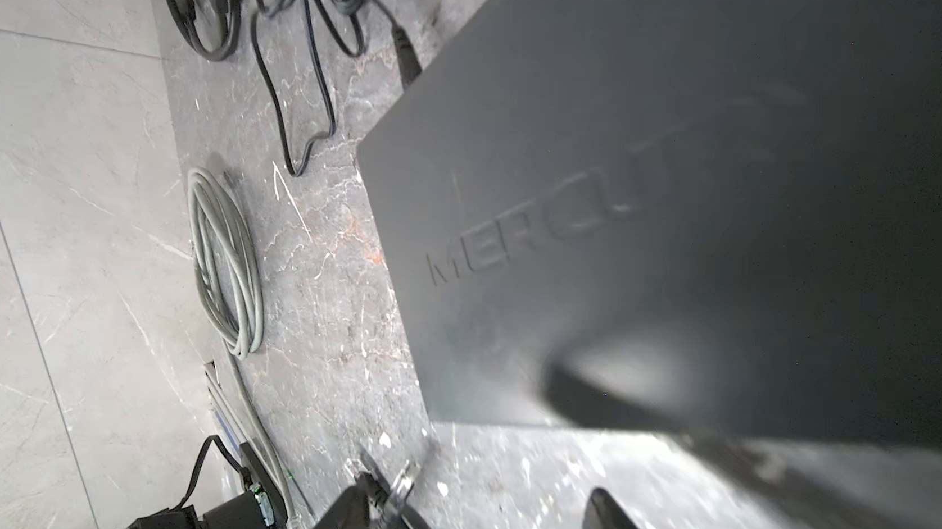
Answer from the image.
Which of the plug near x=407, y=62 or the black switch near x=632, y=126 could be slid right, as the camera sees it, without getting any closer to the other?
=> The black switch
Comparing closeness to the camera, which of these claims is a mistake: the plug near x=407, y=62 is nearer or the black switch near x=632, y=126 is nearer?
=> The plug is nearer
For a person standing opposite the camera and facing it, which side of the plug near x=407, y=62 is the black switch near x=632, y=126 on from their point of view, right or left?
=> Left
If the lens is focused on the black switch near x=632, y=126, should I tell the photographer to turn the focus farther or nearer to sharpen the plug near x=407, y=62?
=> Farther
